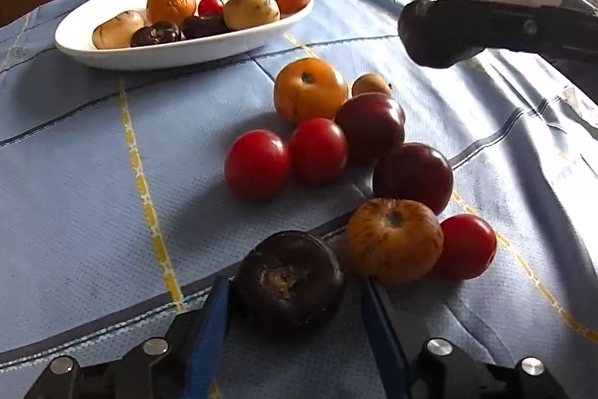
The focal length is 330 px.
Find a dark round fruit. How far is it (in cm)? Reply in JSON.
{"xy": [289, 280], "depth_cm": 11.5}
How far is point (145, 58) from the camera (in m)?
0.191
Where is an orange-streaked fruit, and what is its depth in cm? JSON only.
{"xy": [393, 240], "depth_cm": 11.9}
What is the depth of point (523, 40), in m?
0.085
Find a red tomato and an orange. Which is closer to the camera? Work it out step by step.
Red tomato: pixel (467, 246), depth: about 12.3 cm
Orange: pixel (309, 90), depth: about 17.2 cm
Depths: 12.3 < 17.2
Answer: red tomato
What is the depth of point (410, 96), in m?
0.237
